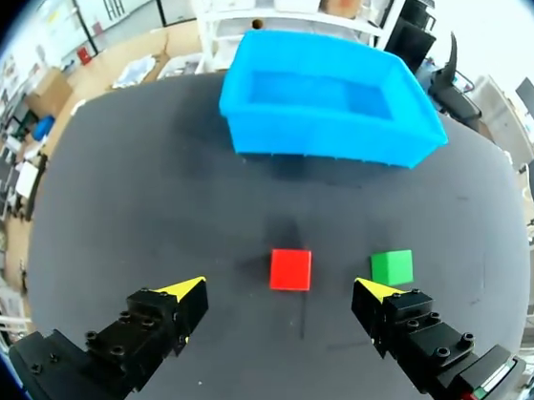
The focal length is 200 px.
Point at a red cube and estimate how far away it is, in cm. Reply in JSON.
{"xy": [290, 269], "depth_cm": 14.5}
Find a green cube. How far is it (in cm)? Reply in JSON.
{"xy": [392, 267], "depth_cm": 15.0}
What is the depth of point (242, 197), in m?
0.19
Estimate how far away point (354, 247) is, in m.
0.18
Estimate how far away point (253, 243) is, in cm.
17.7
